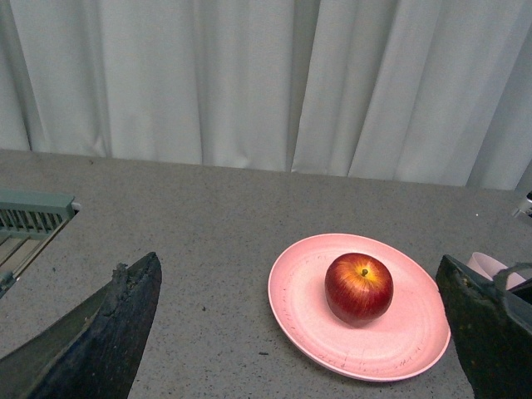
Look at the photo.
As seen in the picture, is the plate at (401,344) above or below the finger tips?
Below
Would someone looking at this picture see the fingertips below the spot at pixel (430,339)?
No
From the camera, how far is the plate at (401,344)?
39 centimeters
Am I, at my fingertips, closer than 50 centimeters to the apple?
Yes
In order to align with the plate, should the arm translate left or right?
Right
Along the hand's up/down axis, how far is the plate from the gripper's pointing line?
Down: 27 centimeters
